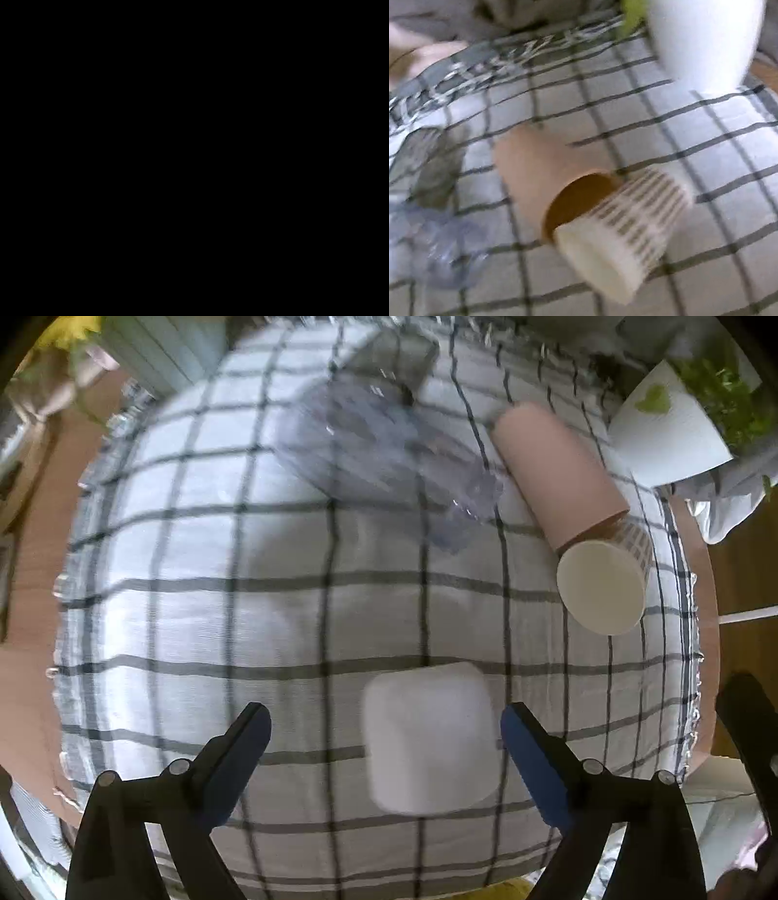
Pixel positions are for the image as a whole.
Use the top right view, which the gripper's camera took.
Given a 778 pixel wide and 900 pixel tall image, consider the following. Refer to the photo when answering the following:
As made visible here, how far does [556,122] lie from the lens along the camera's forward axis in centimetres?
37.4

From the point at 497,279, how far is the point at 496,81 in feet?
0.960

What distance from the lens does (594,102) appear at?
0.384m

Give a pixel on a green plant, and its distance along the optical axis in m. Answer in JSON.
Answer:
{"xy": [704, 15], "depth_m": 0.276}

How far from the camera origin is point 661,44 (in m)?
0.351

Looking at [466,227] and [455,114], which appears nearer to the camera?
[466,227]

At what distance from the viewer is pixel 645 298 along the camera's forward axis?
23.1 cm

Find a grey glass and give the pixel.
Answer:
[427,169]

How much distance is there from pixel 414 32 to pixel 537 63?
8.47 inches

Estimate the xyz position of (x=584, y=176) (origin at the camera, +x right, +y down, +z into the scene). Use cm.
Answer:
(0.1, 1.4, 24.8)

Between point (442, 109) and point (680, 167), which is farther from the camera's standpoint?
point (442, 109)

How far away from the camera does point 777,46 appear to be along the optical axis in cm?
37.1

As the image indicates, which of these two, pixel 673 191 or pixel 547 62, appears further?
pixel 547 62

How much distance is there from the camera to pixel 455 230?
0.240 m

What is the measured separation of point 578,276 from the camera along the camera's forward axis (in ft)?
0.824

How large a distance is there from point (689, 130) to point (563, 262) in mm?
186

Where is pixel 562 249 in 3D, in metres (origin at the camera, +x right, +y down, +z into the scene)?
(-0.015, 0.069, 0.243)

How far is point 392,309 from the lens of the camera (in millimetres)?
257

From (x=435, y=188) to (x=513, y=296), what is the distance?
145mm
